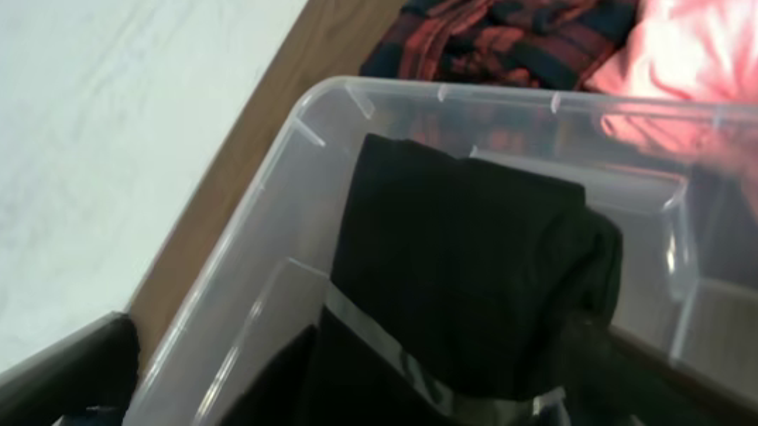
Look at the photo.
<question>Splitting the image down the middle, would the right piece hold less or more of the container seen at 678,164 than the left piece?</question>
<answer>More</answer>
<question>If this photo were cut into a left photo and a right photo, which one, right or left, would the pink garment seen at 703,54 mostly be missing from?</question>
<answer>Left</answer>
